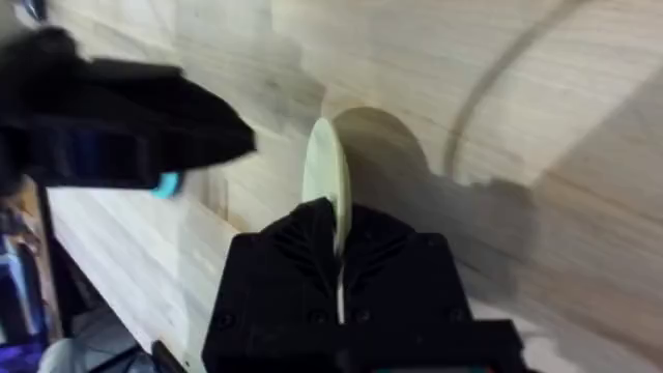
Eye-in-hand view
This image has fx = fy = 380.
**How far off is point (x=537, y=239) from whoever took this picture?
A: 0.186 meters
B: 0.058 meters
C: 0.332 meters
D: 0.104 meters**
A: 0.186 meters

**Distance from camera to point (x=507, y=249): does it exceed 0.27 meters?
A: No
B: Yes**
A: No

**Find the distance between point (x=591, y=260) and the camera.
A: 0.248 meters
B: 0.173 meters
C: 0.511 meters
D: 0.356 meters**
B: 0.173 meters

**Measured from the camera, is point (x=461, y=64) farther than point (x=363, y=116)?
A: No
B: Yes**
A: No

